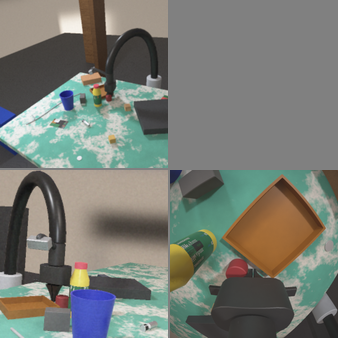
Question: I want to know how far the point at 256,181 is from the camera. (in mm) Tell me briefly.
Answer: 122 millimeters, roughly.

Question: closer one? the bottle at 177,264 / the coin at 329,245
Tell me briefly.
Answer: Looks like the bottle.

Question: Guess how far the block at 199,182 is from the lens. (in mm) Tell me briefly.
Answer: 88 millimeters, roughly.

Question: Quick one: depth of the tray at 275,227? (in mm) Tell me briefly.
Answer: About 147 millimeters.

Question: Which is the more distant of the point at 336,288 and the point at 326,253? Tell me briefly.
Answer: Farther: the point at 336,288

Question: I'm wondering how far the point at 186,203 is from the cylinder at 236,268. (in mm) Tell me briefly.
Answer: They're about 142 millimeters apart.

